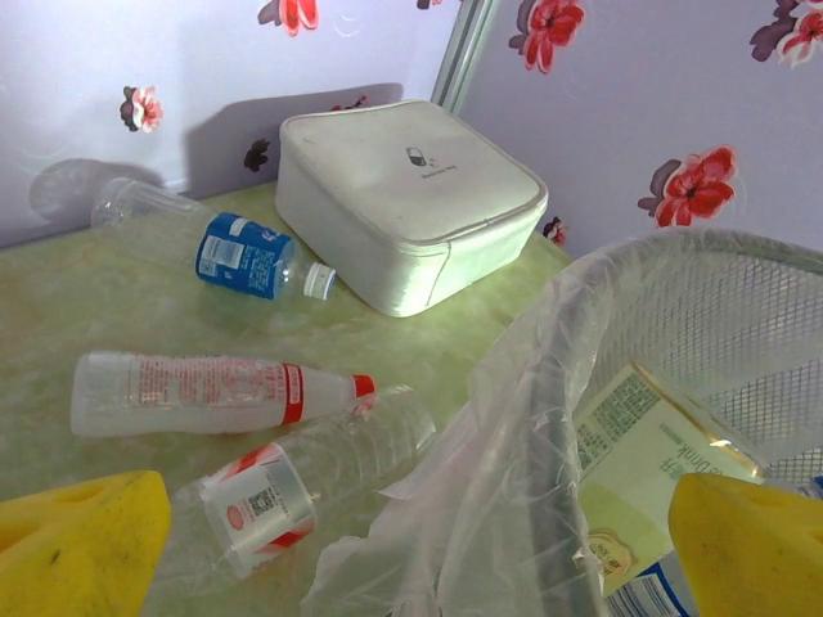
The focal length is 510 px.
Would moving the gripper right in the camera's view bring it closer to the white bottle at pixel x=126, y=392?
no
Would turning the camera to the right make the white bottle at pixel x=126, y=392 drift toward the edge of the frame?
yes
